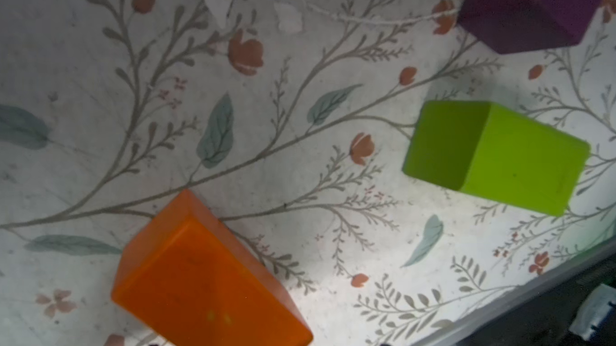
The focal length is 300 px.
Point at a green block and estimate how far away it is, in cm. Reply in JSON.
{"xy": [485, 151], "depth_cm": 10.3}
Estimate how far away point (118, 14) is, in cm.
8.7
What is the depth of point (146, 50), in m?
0.09
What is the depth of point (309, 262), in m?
0.13
